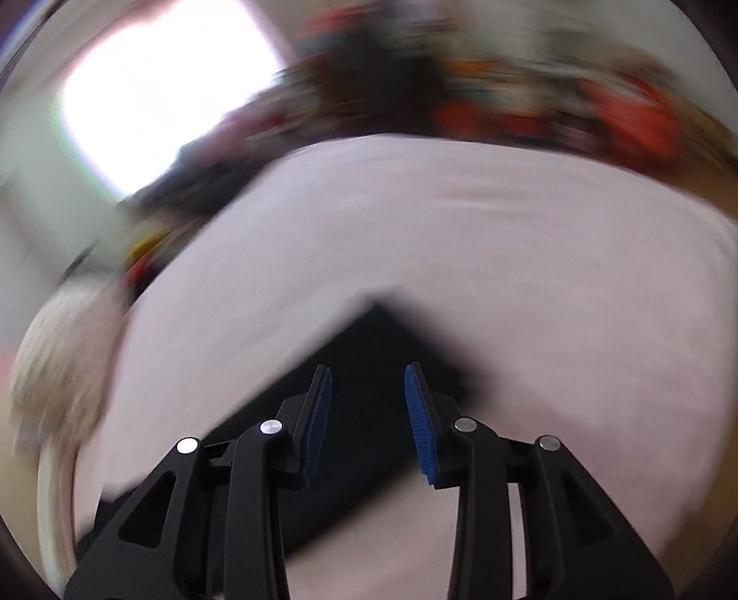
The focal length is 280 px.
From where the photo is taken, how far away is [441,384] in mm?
225

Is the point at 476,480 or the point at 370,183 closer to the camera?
the point at 476,480

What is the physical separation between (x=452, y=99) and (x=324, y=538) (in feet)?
7.19

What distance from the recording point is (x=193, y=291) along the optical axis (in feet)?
2.08

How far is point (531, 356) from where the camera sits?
0.667ft

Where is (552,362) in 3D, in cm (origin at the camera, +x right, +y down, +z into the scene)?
(14.7, 5.0, 19.1)

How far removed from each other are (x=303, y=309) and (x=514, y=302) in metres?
0.26

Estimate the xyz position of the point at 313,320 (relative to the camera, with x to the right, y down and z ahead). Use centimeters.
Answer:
(-6.9, 2.5, 34.8)

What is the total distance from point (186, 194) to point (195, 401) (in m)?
1.45

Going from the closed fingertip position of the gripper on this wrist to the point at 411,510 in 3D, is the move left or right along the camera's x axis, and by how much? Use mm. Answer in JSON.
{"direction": "right", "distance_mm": 30}

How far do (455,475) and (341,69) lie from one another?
6.018ft

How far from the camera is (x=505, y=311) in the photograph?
241 mm

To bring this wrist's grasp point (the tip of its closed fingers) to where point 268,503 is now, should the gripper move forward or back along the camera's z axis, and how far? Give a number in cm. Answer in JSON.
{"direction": "back", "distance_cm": 8.2}

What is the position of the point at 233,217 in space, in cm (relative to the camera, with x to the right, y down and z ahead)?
(-47.2, -28.5, 88.2)

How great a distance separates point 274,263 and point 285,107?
1838 millimetres

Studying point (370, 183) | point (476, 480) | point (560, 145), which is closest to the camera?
point (476, 480)

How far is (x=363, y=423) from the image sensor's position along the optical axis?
0.23 meters

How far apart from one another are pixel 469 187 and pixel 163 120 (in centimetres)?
241.8

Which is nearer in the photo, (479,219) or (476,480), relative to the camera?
(476,480)

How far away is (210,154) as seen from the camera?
1.35 metres

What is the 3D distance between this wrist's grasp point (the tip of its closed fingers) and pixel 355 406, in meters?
0.13

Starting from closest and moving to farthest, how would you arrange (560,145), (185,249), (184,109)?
(185,249)
(560,145)
(184,109)

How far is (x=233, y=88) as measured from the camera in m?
1.68

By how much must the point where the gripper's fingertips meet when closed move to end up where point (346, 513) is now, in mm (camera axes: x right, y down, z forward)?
(-20, 133, 49)

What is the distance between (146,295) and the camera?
3.011 feet

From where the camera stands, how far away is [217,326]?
18.10 inches

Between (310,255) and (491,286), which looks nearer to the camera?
(491,286)
